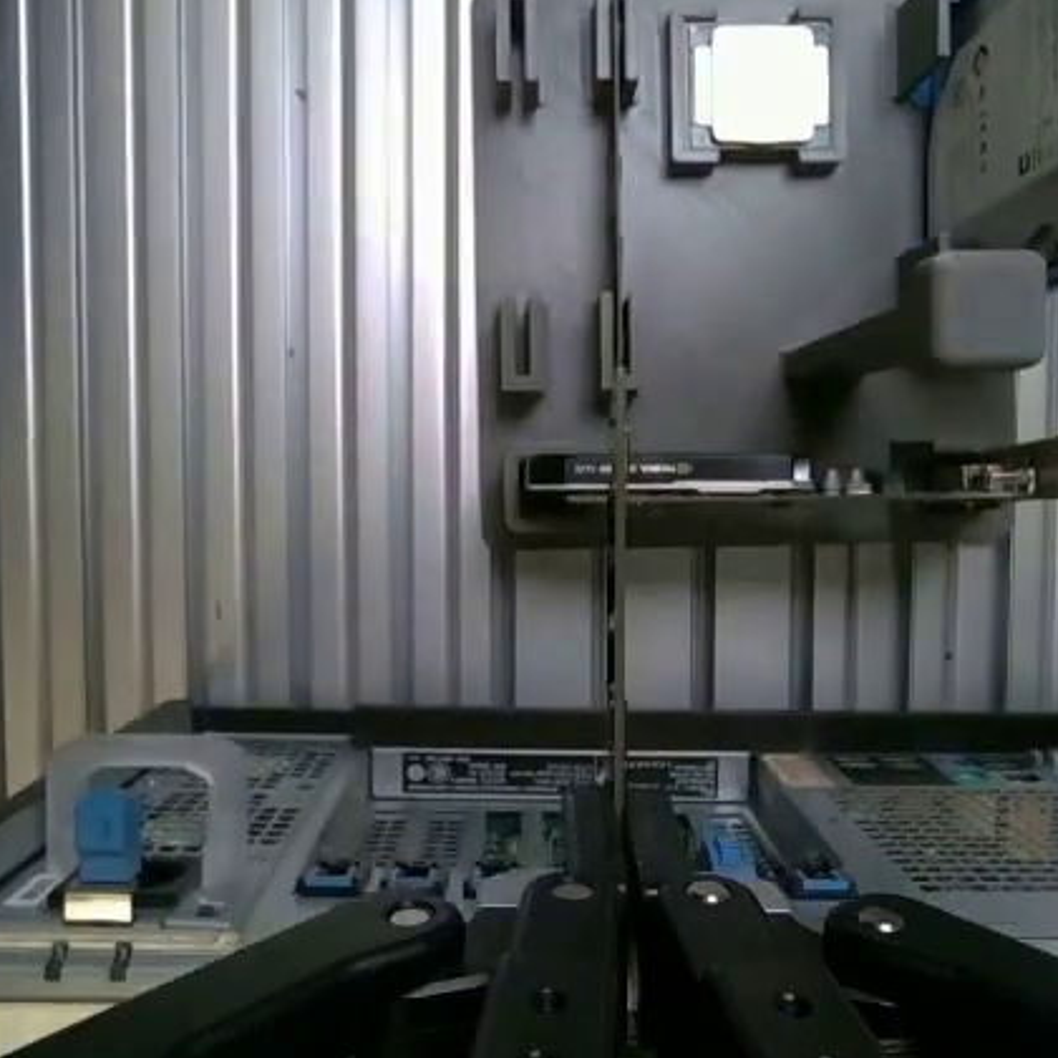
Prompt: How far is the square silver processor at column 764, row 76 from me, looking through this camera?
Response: 0.362 meters

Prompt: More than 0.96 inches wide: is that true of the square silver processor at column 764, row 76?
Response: yes

